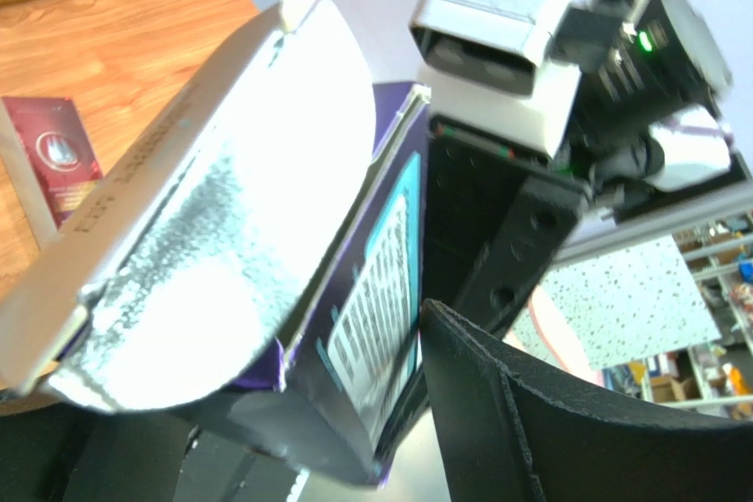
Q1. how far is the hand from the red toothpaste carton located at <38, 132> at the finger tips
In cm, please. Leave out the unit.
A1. 32.6

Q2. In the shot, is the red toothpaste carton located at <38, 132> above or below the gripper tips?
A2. above

